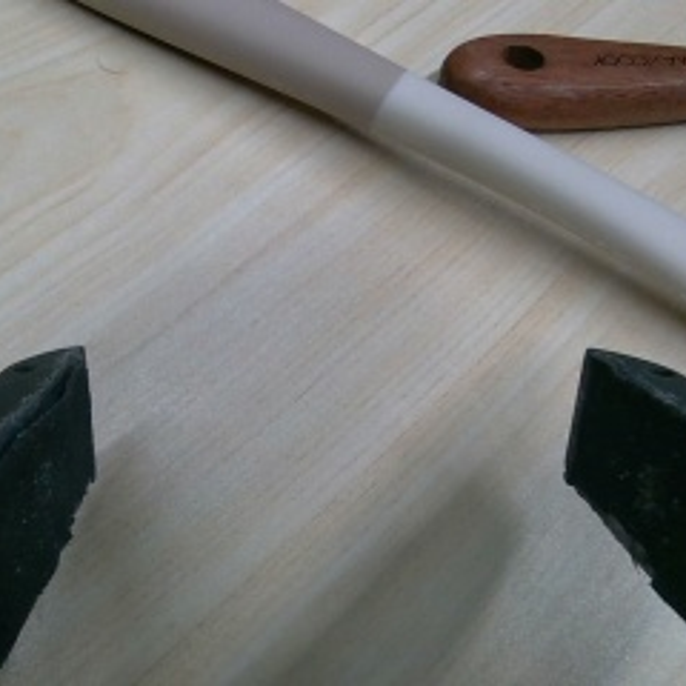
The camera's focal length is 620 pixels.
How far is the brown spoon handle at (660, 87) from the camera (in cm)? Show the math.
True span ~ 1.8 cm
Edges: (660, 47), (660, 124)
Span in the image = 124 - 47 = 77 px
Depth = focal length * true span / span in the image = 620 * 1.8 / 77 = 14.5 cm
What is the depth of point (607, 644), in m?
0.101
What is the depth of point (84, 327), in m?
0.120
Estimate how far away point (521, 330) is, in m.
0.126
